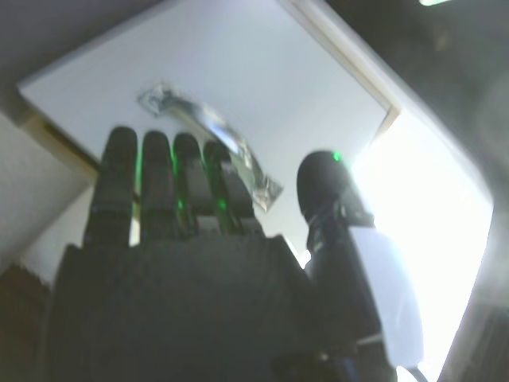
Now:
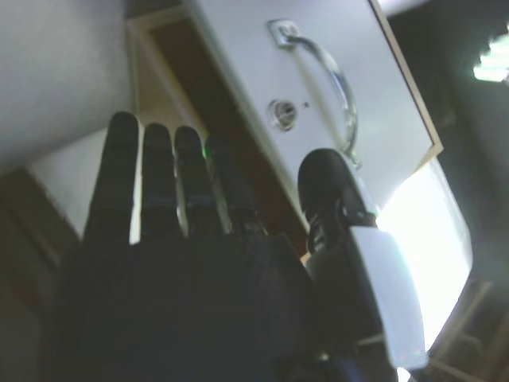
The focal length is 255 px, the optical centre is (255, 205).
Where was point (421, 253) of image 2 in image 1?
[432, 209]
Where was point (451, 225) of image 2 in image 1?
[457, 169]
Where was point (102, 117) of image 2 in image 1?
[61, 197]
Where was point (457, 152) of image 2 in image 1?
[441, 90]
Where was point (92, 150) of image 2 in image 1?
[67, 227]
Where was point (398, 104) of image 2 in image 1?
[332, 87]
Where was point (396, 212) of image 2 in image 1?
[391, 177]
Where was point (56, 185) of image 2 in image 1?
[47, 268]
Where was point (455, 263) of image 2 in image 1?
[473, 207]
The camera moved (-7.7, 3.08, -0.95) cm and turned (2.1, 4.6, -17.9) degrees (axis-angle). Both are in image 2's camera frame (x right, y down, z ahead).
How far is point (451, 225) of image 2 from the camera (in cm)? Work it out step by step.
In image 1: (457, 169)
Lens distortion: too large to triangulate
Depth ≈ 69.6 cm
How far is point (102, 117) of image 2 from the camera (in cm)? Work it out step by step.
In image 1: (61, 197)
Lens distortion: too large to triangulate
Depth ≈ 32.7 cm
